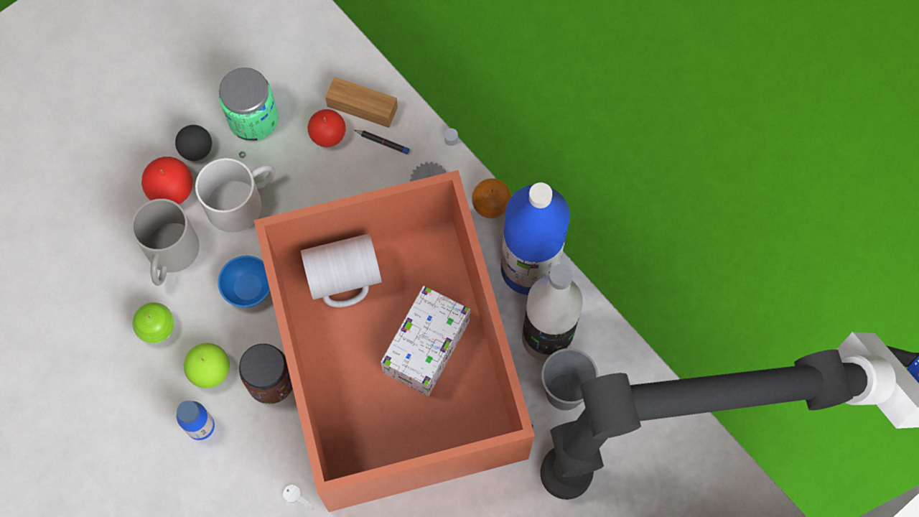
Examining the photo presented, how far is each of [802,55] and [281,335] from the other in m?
1.511

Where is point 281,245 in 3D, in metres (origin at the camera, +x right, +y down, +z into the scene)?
(-0.263, -0.019, 2.037)

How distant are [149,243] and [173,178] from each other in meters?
0.112

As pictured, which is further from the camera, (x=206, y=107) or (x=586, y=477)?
(x=206, y=107)

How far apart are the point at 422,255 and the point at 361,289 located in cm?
10.7

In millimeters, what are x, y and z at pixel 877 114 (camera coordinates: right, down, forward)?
(875, -301, 2875)

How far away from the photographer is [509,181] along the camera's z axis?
282.6cm

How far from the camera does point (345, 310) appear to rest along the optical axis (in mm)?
2081

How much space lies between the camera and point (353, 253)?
2005mm

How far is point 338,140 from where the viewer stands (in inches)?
84.24

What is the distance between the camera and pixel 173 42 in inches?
87.77

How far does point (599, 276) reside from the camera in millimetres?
2759

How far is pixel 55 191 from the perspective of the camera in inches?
84.48

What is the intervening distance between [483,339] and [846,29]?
1329 millimetres

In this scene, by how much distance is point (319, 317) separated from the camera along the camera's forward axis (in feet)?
6.815

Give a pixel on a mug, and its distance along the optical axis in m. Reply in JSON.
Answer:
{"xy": [164, 233], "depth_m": 2.119}

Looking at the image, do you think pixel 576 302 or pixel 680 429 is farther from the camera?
pixel 680 429

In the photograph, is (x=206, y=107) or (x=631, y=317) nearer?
(x=206, y=107)
